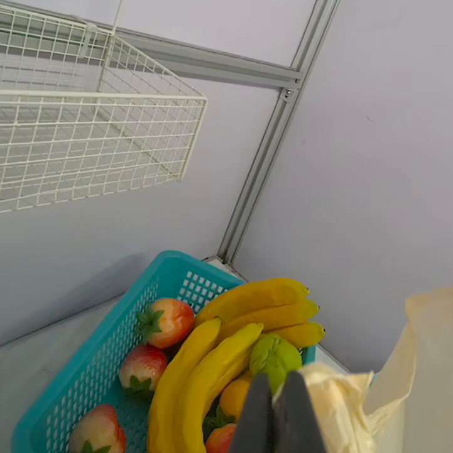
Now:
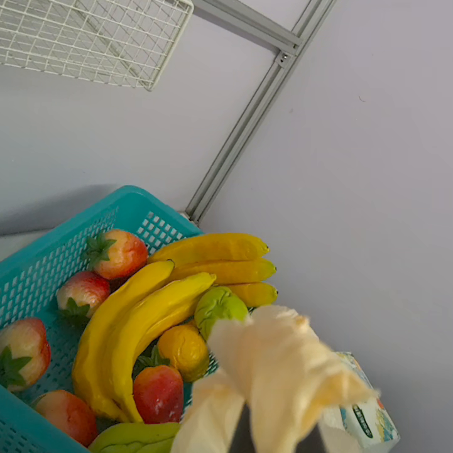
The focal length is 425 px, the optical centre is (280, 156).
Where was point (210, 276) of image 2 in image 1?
[258, 326]
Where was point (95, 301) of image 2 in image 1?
[155, 373]
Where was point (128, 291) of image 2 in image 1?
[184, 358]
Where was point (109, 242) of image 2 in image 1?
[157, 314]
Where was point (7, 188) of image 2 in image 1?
[55, 279]
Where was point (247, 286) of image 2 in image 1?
[294, 328]
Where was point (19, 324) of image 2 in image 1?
[93, 415]
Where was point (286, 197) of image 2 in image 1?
[313, 225]
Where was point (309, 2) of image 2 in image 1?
[303, 35]
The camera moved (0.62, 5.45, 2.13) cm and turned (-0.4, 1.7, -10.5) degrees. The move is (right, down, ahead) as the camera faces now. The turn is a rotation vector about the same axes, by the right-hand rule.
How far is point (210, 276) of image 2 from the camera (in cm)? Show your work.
Match in image 1: (258, 326)
Lens distortion: small, but non-square pixels can throw off triangulation
Depth ≈ 56.4 cm
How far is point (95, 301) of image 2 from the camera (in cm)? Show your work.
Match in image 1: (155, 373)
Lens distortion: small, but non-square pixels can throw off triangulation
Depth ≈ 50.9 cm
